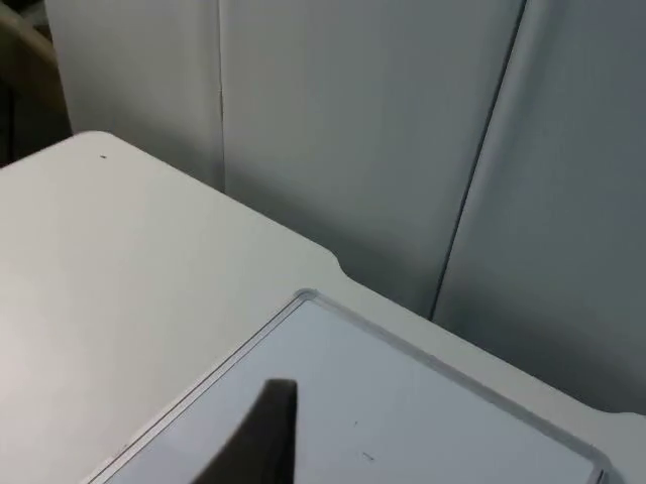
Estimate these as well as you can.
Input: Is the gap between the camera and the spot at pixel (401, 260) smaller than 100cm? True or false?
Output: true
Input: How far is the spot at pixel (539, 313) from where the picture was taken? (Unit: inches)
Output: about 29.1in
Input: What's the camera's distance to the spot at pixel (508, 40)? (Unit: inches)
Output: about 23.4in
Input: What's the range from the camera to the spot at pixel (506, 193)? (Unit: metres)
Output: about 0.680m
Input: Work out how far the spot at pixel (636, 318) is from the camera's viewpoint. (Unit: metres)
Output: about 0.667m
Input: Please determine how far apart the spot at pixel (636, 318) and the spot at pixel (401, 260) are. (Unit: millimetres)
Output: about 291mm
